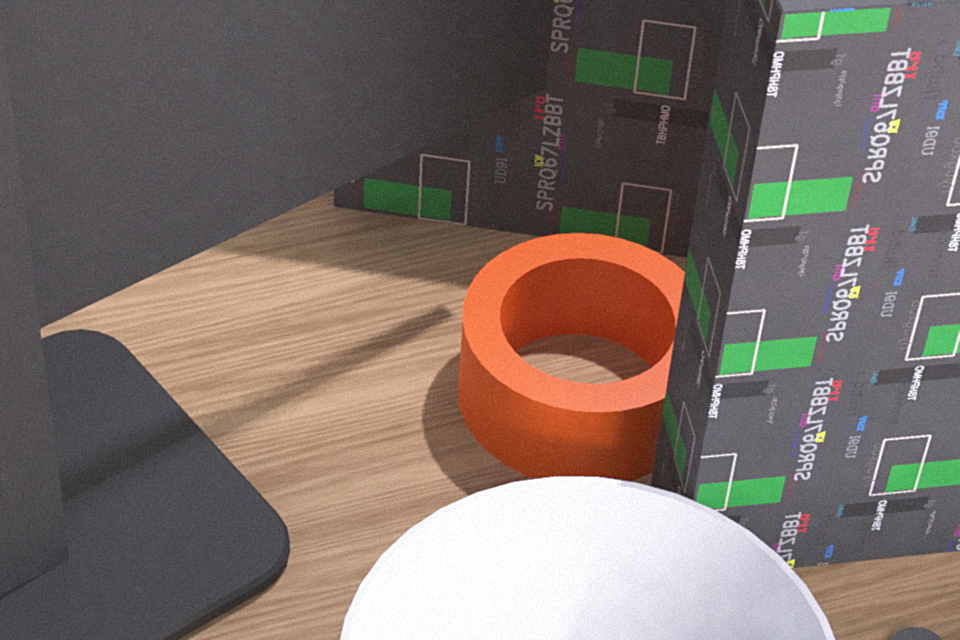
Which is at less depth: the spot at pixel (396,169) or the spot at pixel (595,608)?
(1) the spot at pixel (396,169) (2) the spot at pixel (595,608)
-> 2
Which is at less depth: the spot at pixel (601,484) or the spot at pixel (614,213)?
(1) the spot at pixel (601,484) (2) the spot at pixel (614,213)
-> 1
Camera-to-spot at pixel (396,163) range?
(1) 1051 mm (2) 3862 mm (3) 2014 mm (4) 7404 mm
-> 1
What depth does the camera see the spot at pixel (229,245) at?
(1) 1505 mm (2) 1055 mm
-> 2
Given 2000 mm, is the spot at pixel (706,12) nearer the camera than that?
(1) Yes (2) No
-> 1
